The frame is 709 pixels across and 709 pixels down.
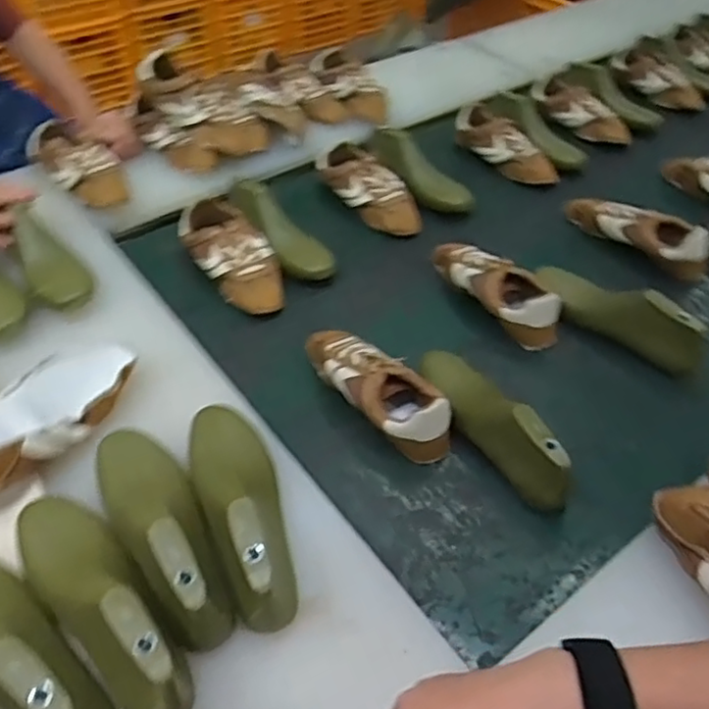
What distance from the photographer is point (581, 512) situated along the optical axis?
2.399 feet

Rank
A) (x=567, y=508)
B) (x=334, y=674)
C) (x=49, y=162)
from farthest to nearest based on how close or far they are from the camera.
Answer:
(x=49, y=162) → (x=567, y=508) → (x=334, y=674)

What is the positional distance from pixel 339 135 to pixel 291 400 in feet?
2.039

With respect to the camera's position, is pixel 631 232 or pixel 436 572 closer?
pixel 436 572

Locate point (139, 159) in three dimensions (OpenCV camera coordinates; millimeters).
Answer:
(-363, -330, 1115)

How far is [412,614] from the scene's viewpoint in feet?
2.009

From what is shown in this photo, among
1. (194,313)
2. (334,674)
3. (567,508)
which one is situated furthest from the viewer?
(194,313)

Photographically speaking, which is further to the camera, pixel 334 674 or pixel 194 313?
pixel 194 313

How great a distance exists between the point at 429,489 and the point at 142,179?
0.708 metres

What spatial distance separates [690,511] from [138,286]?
0.726 meters

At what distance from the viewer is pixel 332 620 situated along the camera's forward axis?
61.3 centimetres

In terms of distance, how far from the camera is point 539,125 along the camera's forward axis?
51.28 inches

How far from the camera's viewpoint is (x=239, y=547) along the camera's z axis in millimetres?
577

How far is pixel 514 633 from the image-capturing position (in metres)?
0.653

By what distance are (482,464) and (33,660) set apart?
1.603 feet

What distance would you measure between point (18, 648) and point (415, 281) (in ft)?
2.270

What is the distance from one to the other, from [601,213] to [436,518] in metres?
0.655

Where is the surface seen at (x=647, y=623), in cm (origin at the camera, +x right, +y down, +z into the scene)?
(32.2, 29.5, 72.9)

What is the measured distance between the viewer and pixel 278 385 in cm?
88.1

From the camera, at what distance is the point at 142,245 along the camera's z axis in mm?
1038

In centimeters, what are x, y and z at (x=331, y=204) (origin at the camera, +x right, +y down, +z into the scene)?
(-4.0, -26.8, 117.3)

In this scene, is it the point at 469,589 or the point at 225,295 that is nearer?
the point at 469,589

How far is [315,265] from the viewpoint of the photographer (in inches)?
39.94
